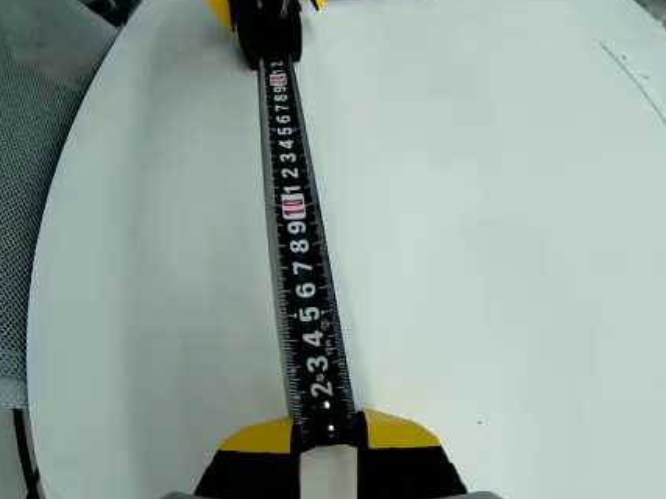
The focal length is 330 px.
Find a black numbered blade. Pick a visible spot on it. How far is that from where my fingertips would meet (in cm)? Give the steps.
Where the fingertips would meet: pixel (342, 412), depth: about 12.5 cm
Black numbered blade: pixel (322, 406), depth: about 11.4 cm
Forward = object depth - fingertip depth = 11.4 - 12.5 = -1.1 cm
Right of the fingertips: about -0.8 cm
Down from the fingertips: about -0.8 cm
Straight-line distance = sqrt(forward^2 + right^2 + down^2) = sqrt((-1.1)^2 + (-0.8)^2 + (-0.8)^2) = 1.6 cm
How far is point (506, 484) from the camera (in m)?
0.106
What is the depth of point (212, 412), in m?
0.126
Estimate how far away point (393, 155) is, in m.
0.167
